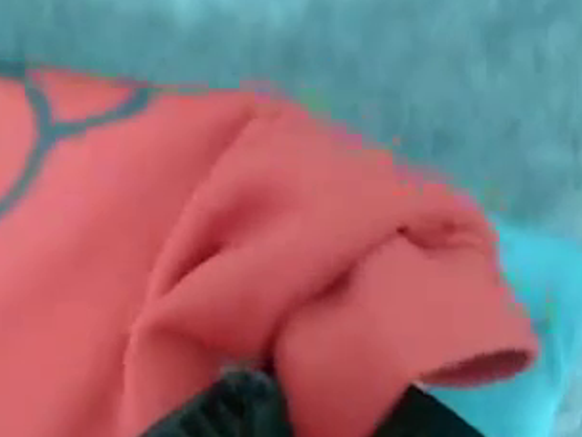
Prompt: Find the depth of the teal shirt at (542, 284). Use inches. Answer in a sentence.
Response: It's roughly 6.5 in from the lens.

Prompt: Of the spot at (129, 121) and the spot at (416, 16), which is a longer way from the camera? Answer in a sentence.
Response: The spot at (416, 16) is farther.

Prompt: Depth to the spot at (205, 18), please. Use inches. Tell me briefly.
Response: Estimated at 6.7 in.

Prompt: Can you estimate how far the teal shirt at (542, 284) is from the spot at (416, 16)? Use inches. Answer in a sentence.
Response: The distance is about 2.4 in.

